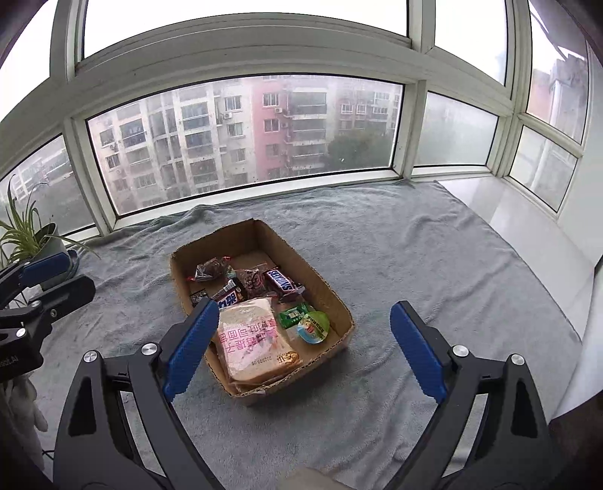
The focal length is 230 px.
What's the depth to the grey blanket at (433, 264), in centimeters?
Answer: It's 40.1 cm away.
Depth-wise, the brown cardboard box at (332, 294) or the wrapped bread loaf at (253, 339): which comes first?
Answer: The wrapped bread loaf.
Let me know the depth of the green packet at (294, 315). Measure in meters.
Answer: It's roughly 0.309 m from the lens.
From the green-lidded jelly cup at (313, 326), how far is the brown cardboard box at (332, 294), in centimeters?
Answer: approx 4.8 cm
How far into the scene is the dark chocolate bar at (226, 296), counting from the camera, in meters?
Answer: About 0.310 m from the camera.
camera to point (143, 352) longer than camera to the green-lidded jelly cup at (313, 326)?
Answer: No
